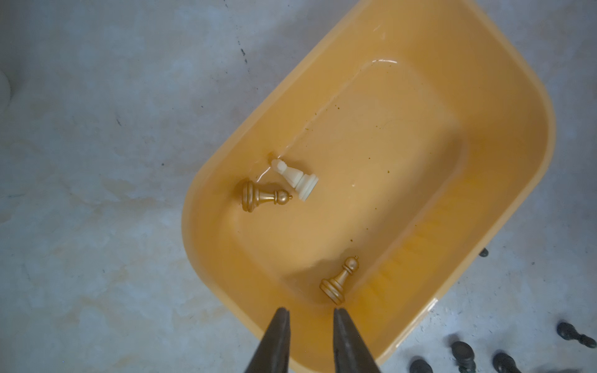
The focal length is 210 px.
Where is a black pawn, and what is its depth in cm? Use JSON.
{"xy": [463, 352], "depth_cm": 19.2}
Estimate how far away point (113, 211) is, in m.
0.184
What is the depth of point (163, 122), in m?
0.187
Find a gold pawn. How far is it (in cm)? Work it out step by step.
Location: (330, 285)
Edge pixels: (328, 295), (358, 265)
Apparent span = √((358 - 328)² + (295 - 265)²) = 42 px
True span ≈ 3.8 cm
Distance from the camera = focal length · true span / apparent span = 210 · 3.8 / 42 = 19.0 cm
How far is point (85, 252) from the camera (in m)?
0.182
